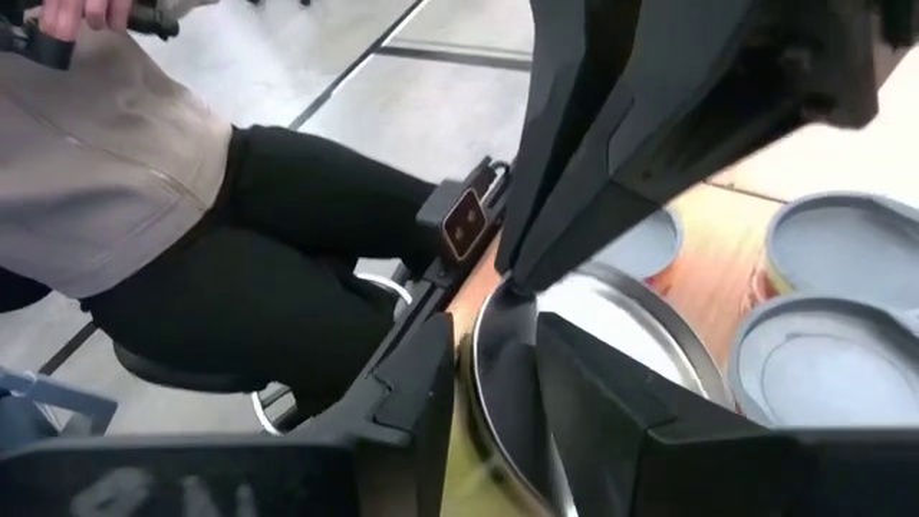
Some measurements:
Operator: Tell me how to nudge the arm so it's aiming right at the lid near (x=824, y=354).
(1) right 110 millimetres and up 27 millimetres (2) right 110 millimetres and down 27 millimetres (3) left 110 millimetres and down 27 millimetres (4) left 110 millimetres and up 27 millimetres
Robot: 2
Operator: if the hand moves 60 millimetres straight ahead, does it still fall short of the lid near (x=824, y=354)
(1) Yes (2) No
Robot: 2
